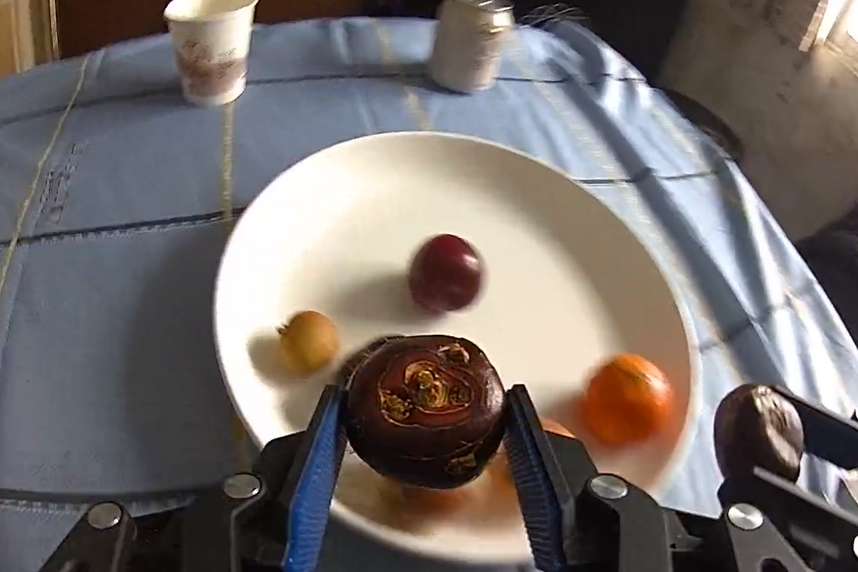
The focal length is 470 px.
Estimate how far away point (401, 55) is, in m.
0.436
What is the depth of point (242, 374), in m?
0.182
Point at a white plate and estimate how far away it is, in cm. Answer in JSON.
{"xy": [354, 193], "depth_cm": 27.7}
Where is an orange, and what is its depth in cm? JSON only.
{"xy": [628, 399], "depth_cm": 19.9}
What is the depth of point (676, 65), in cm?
138.9
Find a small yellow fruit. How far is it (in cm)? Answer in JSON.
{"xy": [308, 342], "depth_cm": 19.9}
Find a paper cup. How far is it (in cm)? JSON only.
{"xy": [213, 44], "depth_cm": 29.5}
